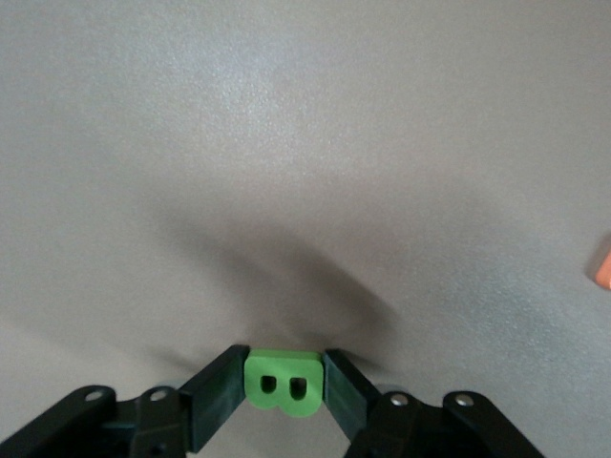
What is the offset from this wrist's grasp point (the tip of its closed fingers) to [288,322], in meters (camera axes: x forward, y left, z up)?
(-0.017, -0.002, 0.027)

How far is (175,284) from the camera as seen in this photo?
0.147 m

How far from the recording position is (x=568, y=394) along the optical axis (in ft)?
0.485

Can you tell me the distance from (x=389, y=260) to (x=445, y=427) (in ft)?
0.199

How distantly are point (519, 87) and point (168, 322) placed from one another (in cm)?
16.0

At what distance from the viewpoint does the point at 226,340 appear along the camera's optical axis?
0.490 ft

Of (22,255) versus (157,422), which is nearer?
(157,422)

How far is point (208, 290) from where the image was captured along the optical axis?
14.7 centimetres

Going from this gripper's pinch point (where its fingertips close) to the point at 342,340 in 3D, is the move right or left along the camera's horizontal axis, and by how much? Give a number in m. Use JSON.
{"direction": "right", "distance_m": 0.024}

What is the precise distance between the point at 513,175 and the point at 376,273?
0.205 feet

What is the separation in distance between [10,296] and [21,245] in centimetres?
2.2

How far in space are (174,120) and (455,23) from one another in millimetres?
107

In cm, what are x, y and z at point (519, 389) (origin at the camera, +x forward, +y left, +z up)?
(14.8, -8.5, -6.3)

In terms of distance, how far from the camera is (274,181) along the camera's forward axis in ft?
0.458

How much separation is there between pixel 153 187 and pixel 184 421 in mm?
86

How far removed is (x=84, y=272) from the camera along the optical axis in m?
0.147

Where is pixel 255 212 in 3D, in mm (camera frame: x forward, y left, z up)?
(142, 20, 8)

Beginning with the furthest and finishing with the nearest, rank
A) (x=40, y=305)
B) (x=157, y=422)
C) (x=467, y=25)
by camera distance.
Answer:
(x=40, y=305), (x=467, y=25), (x=157, y=422)

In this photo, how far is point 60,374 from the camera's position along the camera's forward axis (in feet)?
0.507

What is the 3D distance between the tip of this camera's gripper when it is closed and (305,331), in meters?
0.030

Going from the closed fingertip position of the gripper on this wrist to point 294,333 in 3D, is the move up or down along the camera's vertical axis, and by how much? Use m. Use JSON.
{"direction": "up", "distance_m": 0.022}

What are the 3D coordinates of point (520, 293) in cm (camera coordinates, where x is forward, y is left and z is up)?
(14.3, -8.2, -2.3)

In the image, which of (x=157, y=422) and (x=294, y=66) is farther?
(x=294, y=66)

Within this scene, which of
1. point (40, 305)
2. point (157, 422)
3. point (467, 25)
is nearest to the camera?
point (157, 422)

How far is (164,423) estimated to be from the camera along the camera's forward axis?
9.4 cm

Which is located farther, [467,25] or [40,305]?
[40,305]

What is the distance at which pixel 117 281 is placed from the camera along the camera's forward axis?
0.147m
